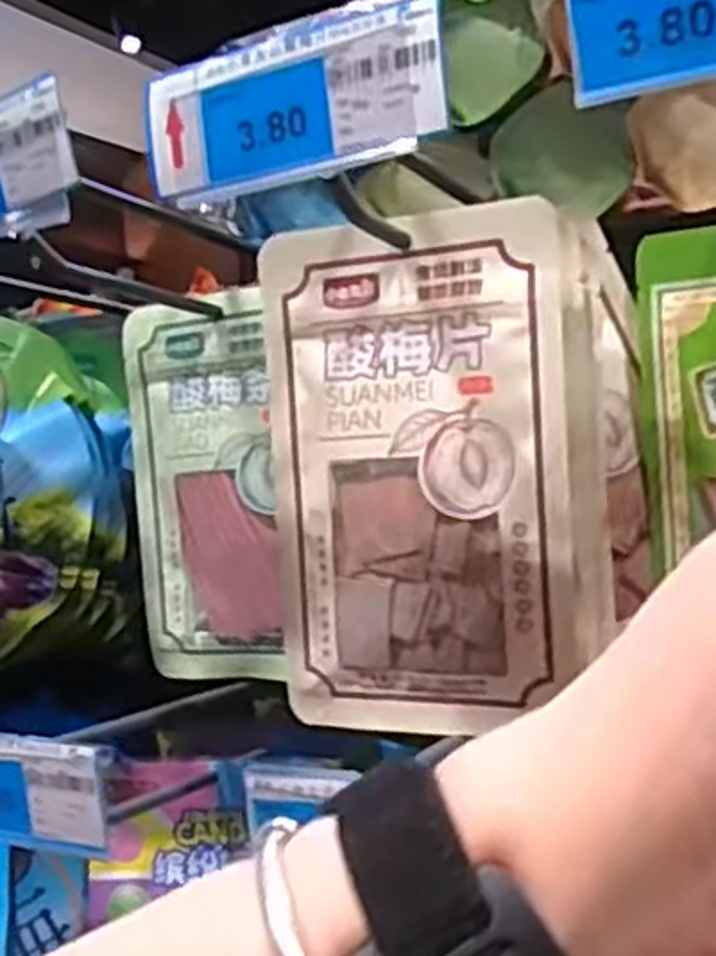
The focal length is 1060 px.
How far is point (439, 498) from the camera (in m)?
0.388
